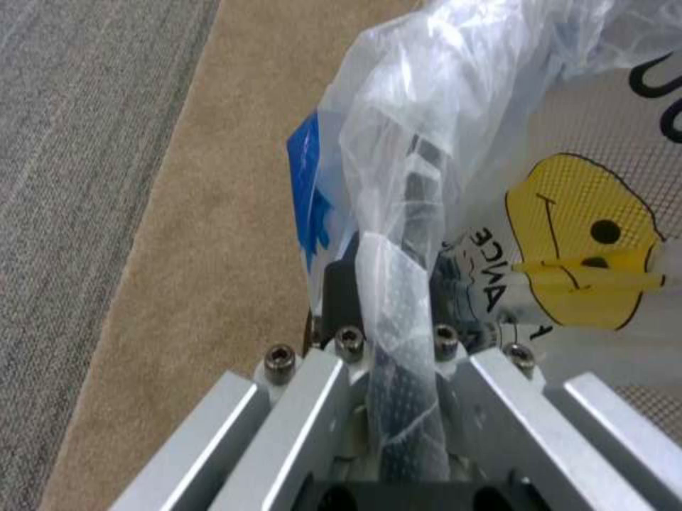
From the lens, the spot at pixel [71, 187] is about 44.6 cm away.
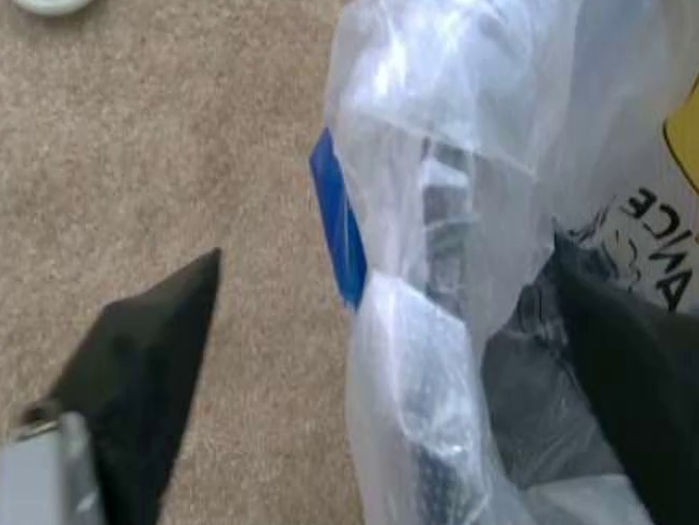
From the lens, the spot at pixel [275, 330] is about 33.8 cm away.
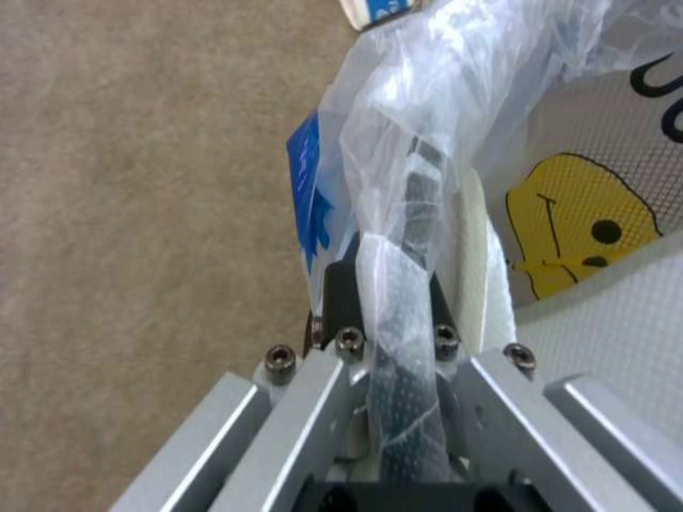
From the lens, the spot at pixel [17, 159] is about 39.7 cm away.
